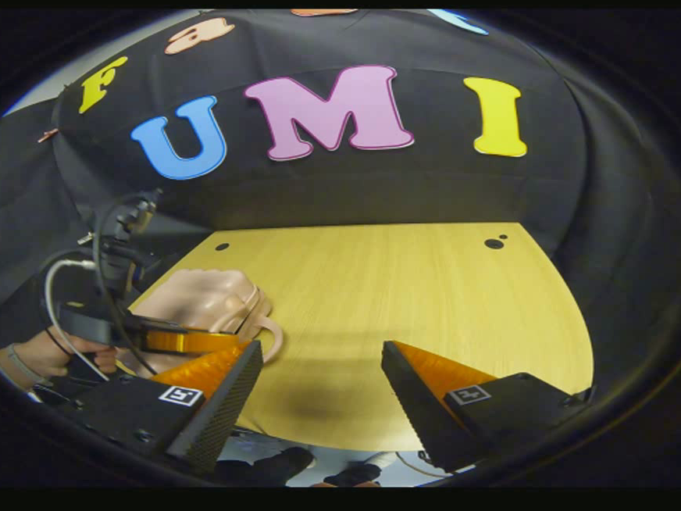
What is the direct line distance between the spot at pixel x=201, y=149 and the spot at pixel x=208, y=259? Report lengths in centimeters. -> 42 cm
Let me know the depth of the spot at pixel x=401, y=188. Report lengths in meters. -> 0.62 m
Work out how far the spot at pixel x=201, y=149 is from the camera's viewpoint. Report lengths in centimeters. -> 53 cm
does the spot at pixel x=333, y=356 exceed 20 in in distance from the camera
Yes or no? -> no
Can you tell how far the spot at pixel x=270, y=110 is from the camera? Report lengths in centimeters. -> 46 cm
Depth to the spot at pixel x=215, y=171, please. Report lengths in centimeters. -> 60 cm
